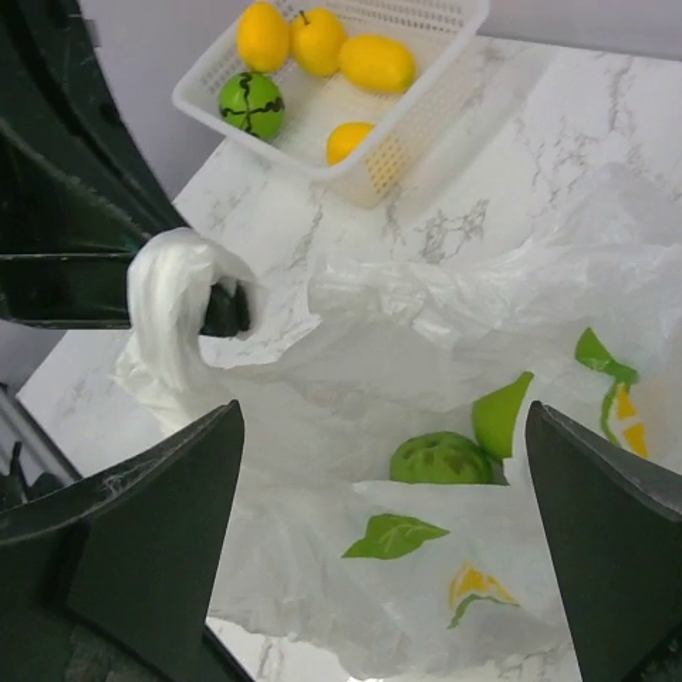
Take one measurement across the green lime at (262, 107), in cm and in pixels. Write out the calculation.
Actual span ≈ 8.0 cm
Opposite edges: (224, 88), (283, 118)
Span in pixels = sqrt((283 - 224)^2 + (118 - 88)^2) = 66 px
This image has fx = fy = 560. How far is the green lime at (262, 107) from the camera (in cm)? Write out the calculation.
Depth = focal length * actual span / span in pixels = 560 * 8.0 / 66 = 67.9 cm
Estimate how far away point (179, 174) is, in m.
0.834
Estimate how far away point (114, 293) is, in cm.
18.2
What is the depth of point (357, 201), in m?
0.614
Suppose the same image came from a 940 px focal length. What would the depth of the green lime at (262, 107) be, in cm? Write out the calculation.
Depth = focal length * actual span / span in pixels = 940 * 8.0 / 66 = 113.9 cm
